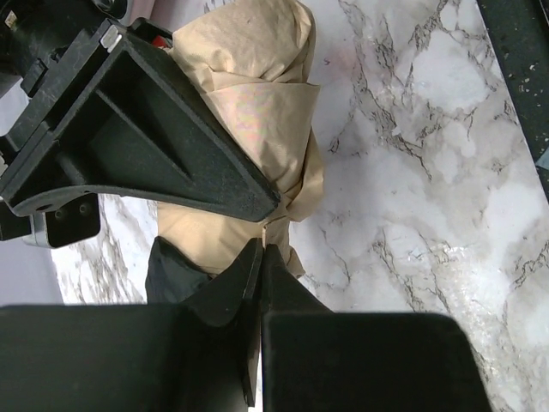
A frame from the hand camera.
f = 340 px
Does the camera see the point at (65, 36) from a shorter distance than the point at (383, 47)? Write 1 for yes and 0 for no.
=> 1
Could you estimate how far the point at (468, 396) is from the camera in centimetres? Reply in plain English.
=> From the viewpoint of this photo, the point at (468, 396) is 2.9 cm away.
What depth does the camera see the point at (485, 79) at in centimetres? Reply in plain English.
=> The camera is separated from the point at (485, 79) by 21.8 cm.
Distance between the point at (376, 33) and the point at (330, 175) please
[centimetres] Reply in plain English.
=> The estimated distance from the point at (330, 175) to the point at (376, 33) is 11.4 cm.
